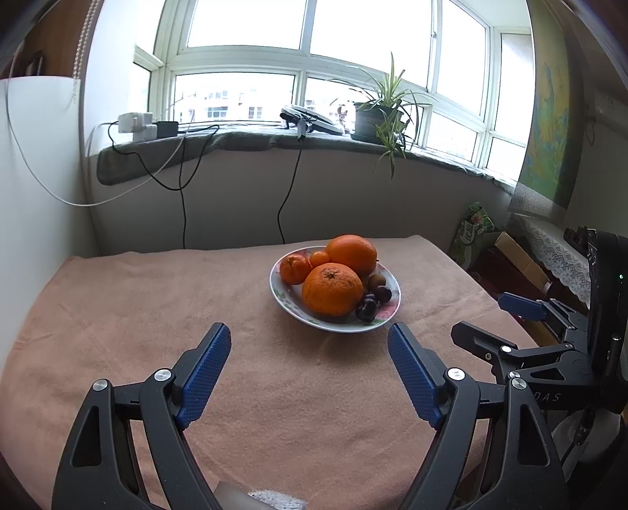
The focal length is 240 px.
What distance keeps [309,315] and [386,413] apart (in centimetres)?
14.5

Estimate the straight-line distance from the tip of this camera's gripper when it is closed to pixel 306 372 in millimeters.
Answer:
129

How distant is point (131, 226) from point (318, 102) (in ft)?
3.74

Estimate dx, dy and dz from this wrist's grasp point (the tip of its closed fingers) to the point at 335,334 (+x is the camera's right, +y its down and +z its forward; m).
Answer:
(0.032, 0.054, 0.149)

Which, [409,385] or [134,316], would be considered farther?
[134,316]

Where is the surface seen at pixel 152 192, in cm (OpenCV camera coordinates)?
(-34.8, -15.2, 43.9)

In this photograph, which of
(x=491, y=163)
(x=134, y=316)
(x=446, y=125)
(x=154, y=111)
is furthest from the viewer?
(x=491, y=163)

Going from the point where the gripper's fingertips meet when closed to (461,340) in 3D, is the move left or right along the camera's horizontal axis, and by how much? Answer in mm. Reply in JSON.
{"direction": "right", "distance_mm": 109}

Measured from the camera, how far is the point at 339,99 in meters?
1.13

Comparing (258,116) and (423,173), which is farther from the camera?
(258,116)

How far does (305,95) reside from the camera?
1090 millimetres

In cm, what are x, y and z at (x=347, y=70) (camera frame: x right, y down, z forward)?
(21.3, -105.0, 101.9)

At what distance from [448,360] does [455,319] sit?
90 millimetres

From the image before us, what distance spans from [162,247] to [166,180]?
6.49 inches

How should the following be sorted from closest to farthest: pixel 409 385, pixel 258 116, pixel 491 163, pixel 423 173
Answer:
1. pixel 409 385
2. pixel 423 173
3. pixel 258 116
4. pixel 491 163

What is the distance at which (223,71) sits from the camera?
88.2 centimetres

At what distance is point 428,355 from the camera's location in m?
0.09

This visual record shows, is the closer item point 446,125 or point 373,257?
point 373,257

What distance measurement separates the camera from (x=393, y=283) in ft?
1.09

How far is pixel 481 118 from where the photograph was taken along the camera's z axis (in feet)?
4.50

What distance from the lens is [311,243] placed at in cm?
46.9

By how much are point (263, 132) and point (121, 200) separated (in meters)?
0.37

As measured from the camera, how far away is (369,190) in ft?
2.01

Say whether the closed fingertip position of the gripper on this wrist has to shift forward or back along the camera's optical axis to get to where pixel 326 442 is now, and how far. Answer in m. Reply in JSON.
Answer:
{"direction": "forward", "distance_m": 0.037}

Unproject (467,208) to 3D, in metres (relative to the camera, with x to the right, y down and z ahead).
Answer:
(0.611, -0.200, 0.775)

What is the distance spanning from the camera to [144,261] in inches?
13.90

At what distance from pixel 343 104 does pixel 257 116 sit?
47.1 cm
